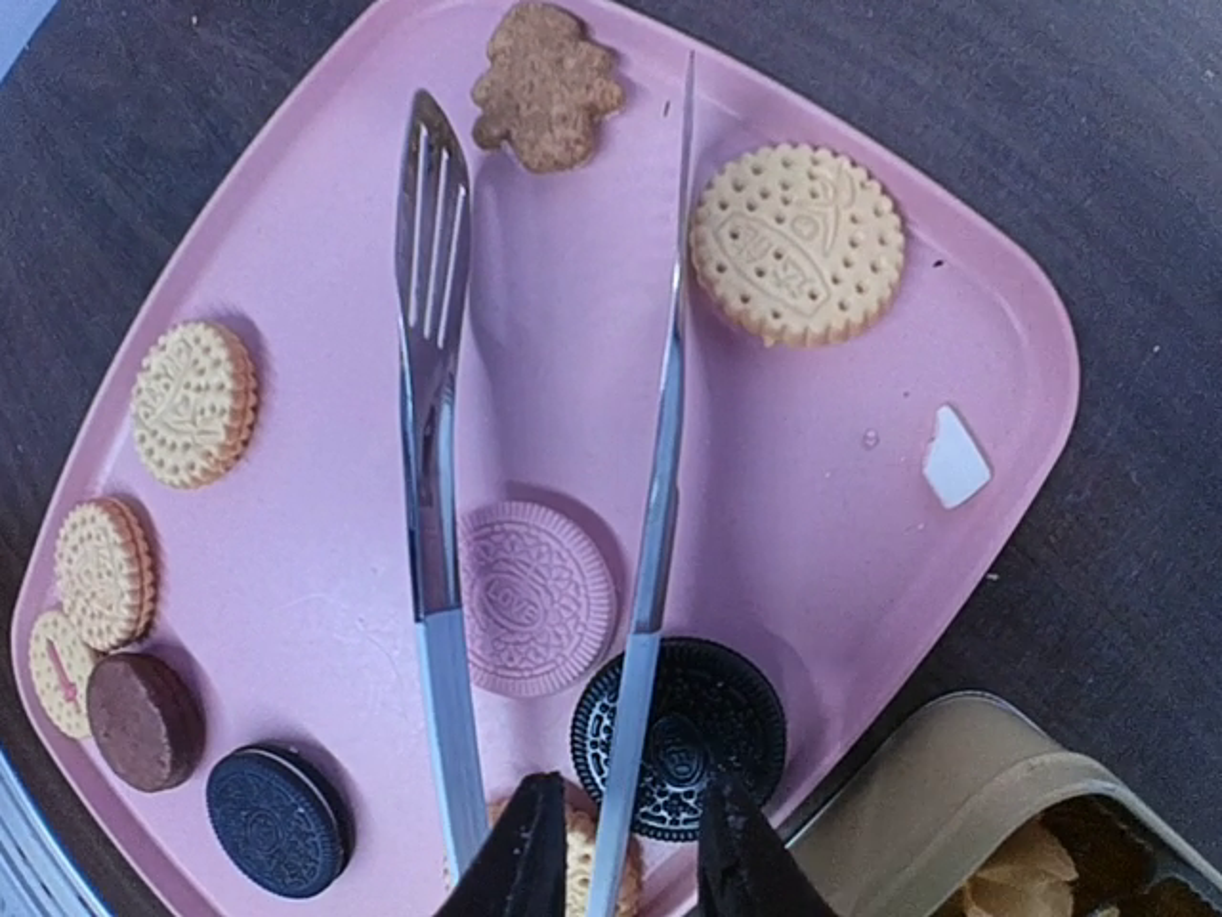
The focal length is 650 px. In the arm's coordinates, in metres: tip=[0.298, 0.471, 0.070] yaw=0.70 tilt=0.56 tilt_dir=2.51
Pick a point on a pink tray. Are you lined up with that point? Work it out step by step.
Pink tray: pixel (821, 562)
Going straight down, the gripper lands at: (652, 742)
Offset right in the image: about 0.036 m
Offset up in the image: about 0.036 m
Image right, in the arm's axes = (cos(yaw), sin(yaw)) = (cos(0.70), sin(0.70)) = (0.765, 0.644)
Image up, in the arm's axes = (-sin(yaw), cos(yaw)) = (-0.644, 0.765)
Move = offset right * image right + offset up * image up = 0.036 * (0.765, 0.644) + 0.036 * (-0.644, 0.765) = (0.004, 0.051) m
New position = tip + move = (0.298, 0.471) + (0.004, 0.051) = (0.302, 0.522) m
Distance to move = sqrt(0.004^2 + 0.051^2) = 0.051 m
Lined up (within 0.02 m)? 0.051 >= 0.02, so no
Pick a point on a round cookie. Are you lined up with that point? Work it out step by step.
Round cookie: pixel (795, 230)
Going straight down, the gripper lands at: (652, 742)
Offset right in the image: about 0.033 m
Offset up in the image: about 0.107 m
Image right, in the arm's axes = (cos(yaw), sin(yaw)) = (cos(0.70), sin(0.70)) = (0.765, 0.644)
Image up, in the arm's axes = (-sin(yaw), cos(yaw)) = (-0.644, 0.765)
Move = offset right * image right + offset up * image up = 0.033 * (0.765, 0.644) + 0.107 * (-0.644, 0.765) = (-0.044, 0.103) m
New position = tip + move = (0.298, 0.471) + (-0.044, 0.103) = (0.254, 0.574) m
Distance to move = sqrt((-0.044)^2 + 0.103^2) = 0.112 m
Lined up (within 0.02 m)? 0.112 >= 0.02, so no
